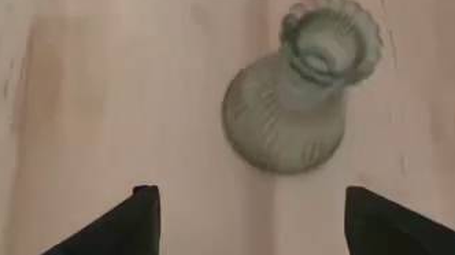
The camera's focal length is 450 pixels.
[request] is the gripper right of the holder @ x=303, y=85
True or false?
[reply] false
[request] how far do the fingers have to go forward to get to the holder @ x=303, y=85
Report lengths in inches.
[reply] 3.1
